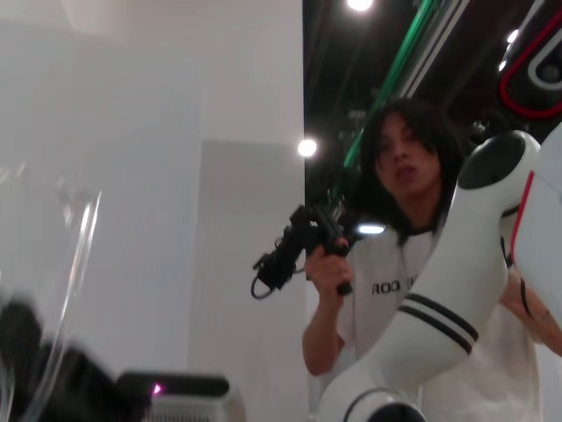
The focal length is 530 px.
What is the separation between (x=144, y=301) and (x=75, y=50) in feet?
1.586

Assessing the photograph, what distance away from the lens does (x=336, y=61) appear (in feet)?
14.702

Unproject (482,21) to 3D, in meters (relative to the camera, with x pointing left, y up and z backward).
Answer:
(-1.401, 1.300, -3.652)

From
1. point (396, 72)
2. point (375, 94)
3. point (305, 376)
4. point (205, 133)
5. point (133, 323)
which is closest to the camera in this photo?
point (133, 323)

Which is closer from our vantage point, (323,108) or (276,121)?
(276,121)

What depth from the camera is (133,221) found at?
2.836 feet

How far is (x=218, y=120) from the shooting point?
2050 mm

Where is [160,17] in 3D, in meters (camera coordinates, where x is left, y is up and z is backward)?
(0.473, 0.810, -2.222)

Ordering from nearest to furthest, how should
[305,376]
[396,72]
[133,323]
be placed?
[133,323] → [305,376] → [396,72]

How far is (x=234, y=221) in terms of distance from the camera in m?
1.886

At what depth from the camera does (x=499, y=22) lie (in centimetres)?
363.4

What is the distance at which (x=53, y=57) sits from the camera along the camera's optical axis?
3.130 ft

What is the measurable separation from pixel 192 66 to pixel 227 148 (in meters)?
0.989

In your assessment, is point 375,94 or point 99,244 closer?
point 99,244

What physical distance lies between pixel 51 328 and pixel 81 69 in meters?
0.464

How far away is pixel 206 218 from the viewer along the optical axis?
74.16 inches

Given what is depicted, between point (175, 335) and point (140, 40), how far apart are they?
1671mm

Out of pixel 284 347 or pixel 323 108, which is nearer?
pixel 284 347

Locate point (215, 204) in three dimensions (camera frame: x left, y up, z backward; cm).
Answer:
(21.3, 3.3, -191.1)

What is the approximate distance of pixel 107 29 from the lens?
187.0cm

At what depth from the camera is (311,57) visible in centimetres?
447.2

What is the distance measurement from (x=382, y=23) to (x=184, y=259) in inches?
144.48

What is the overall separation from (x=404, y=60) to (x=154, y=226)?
3.078 metres
